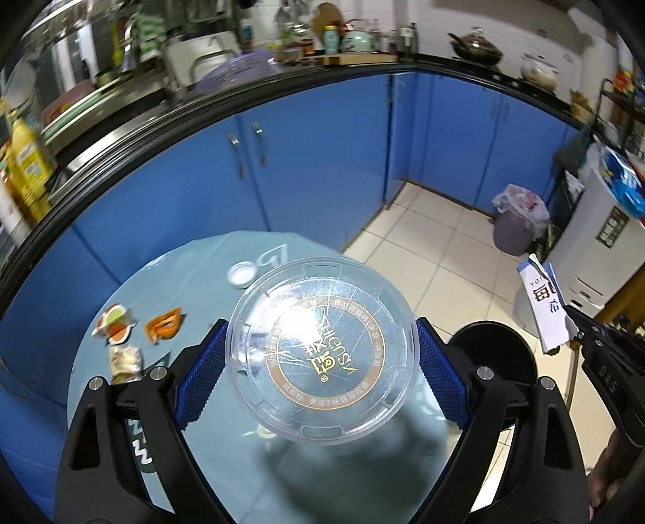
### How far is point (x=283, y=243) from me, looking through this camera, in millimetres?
371 millimeters

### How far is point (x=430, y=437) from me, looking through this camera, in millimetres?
178 millimeters

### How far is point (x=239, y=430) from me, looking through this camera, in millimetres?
199 millimeters

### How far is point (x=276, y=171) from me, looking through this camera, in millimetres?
577 millimeters

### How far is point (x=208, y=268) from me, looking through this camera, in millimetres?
350 millimeters

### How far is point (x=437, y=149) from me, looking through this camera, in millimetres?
1193 millimeters

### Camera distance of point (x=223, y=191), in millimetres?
479 millimeters

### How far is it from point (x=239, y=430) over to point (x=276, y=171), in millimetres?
542 millimeters

